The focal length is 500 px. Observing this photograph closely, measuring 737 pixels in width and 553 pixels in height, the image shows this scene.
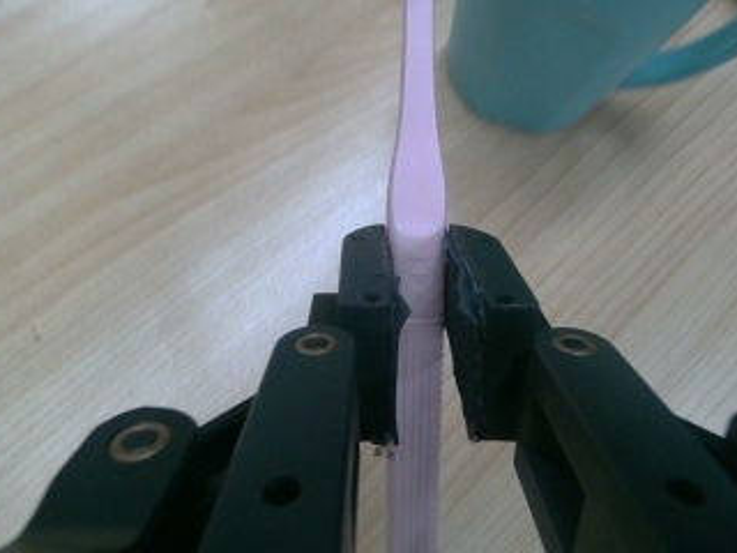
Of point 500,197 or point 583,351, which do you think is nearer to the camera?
point 583,351

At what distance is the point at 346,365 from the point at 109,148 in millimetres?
187

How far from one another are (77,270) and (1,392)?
0.051 metres

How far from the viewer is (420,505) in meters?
0.103

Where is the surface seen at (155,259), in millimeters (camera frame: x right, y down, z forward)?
(-85, -7, 201)

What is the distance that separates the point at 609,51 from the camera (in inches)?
6.34

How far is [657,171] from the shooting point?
8.87 inches

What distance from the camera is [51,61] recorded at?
0.219 meters

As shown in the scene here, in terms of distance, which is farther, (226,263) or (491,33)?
(226,263)

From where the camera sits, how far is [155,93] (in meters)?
0.219

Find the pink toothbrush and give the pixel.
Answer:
(418, 173)

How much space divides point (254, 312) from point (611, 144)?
0.580ft

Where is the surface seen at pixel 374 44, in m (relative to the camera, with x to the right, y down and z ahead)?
(0.003, -0.107, 0.231)

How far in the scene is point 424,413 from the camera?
0.100 metres

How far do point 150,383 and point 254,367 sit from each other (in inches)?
1.51

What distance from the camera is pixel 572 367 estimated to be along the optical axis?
2.72 inches

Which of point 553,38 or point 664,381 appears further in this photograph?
point 664,381

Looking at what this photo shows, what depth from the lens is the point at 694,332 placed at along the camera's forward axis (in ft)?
0.683
